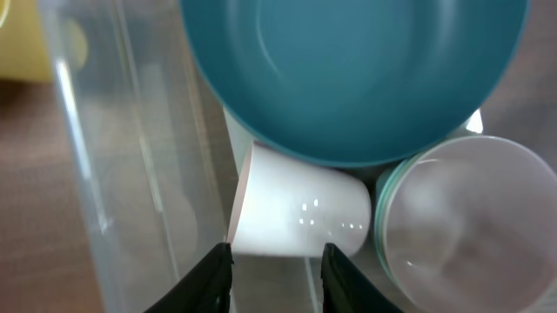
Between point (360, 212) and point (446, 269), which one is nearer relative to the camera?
point (360, 212)

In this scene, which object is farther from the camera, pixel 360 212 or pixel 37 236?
pixel 37 236

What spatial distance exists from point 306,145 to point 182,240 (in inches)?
5.30

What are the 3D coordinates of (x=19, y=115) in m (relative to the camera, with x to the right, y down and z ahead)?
(-0.211, -0.034, 0.228)

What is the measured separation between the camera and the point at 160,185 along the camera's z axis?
0.233m

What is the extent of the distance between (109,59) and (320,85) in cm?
17.3

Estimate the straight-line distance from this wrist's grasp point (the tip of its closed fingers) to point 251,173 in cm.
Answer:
7.0

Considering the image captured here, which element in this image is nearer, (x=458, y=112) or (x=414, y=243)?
(x=458, y=112)

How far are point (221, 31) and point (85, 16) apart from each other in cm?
12.7

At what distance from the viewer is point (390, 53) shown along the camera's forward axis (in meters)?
0.212

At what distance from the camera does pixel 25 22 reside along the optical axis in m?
0.161

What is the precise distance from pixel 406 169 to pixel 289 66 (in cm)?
11.3

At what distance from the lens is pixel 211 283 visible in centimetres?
6.9

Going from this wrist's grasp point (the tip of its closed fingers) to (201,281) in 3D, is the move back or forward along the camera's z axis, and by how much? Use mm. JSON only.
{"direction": "back", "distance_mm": 29}

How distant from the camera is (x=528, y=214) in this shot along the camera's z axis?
188 mm

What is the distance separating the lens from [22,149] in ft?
0.749

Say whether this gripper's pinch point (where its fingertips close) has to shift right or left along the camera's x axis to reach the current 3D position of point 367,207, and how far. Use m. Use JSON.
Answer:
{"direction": "right", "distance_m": 0.058}

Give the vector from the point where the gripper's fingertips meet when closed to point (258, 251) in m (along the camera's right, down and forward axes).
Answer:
(-0.011, 0.023, 0.073)

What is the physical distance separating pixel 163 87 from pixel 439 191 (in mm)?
236

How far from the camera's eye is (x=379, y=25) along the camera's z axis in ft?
0.683

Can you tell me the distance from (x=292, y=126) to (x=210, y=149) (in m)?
0.076

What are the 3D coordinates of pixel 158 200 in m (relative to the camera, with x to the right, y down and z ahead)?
(-0.100, 0.036, 0.233)

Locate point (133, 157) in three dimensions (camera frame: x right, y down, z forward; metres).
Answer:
(-0.120, 0.001, 0.232)

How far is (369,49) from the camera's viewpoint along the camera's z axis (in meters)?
0.214

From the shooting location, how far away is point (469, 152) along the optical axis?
0.188 m
